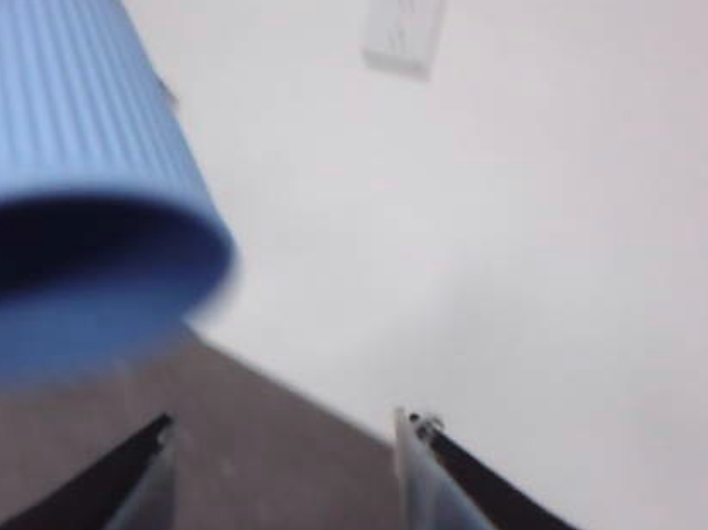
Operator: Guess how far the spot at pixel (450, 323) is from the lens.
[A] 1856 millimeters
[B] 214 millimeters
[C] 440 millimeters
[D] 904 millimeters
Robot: D
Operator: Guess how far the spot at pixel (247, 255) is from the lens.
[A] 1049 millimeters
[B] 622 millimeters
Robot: A
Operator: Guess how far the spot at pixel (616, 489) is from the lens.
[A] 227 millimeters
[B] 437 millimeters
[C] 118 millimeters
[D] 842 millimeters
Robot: D
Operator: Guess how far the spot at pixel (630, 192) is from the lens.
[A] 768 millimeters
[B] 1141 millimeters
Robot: A
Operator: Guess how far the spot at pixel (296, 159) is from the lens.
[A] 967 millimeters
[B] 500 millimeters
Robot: A
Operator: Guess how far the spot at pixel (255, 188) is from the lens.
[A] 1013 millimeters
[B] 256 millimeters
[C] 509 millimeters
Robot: A
